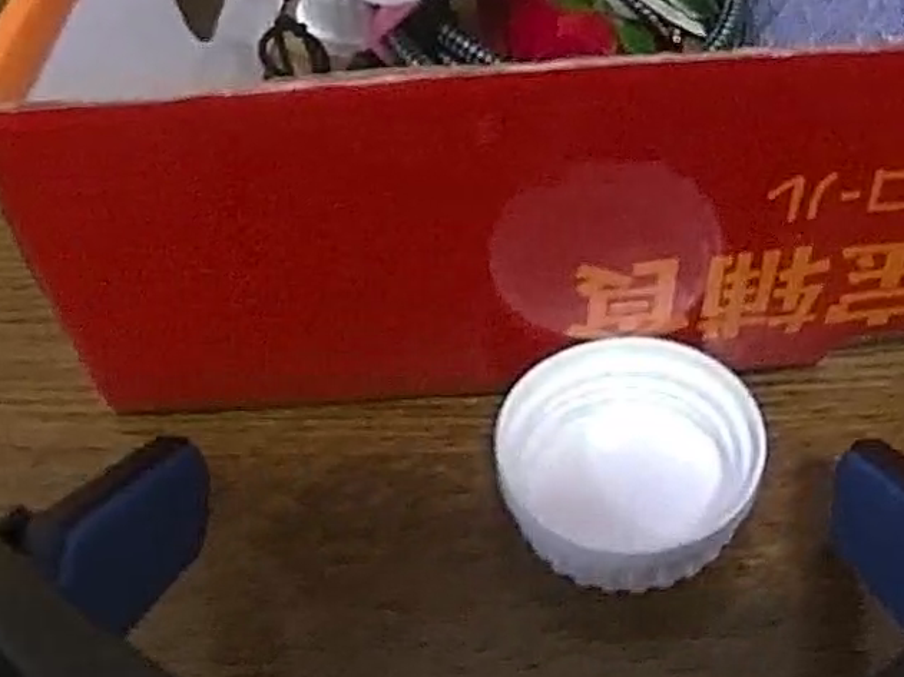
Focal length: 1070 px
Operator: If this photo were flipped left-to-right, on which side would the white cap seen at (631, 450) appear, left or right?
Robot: Left
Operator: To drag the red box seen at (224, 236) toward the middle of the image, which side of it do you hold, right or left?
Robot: Right
